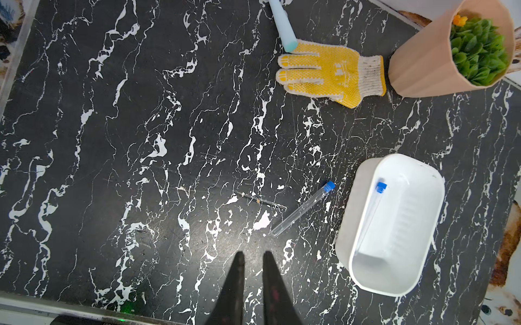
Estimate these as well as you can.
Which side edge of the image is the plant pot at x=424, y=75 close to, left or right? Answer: right
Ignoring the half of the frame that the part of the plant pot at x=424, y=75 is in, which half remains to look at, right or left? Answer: left
